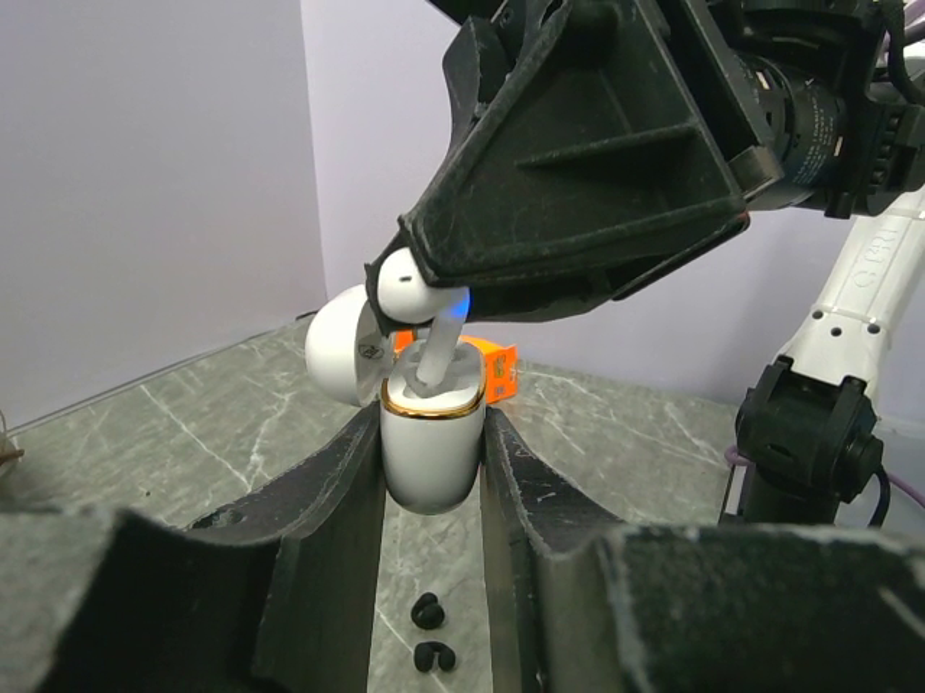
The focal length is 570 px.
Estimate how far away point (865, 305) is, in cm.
38.9
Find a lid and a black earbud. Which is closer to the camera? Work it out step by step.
Lid: pixel (349, 354), depth ≈ 11.3 cm
Black earbud: pixel (431, 650), depth ≈ 36.8 cm
Comparison: 11.3 < 36.8
Closer to the camera: lid
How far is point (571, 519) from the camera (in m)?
0.08
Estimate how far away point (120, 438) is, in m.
0.63
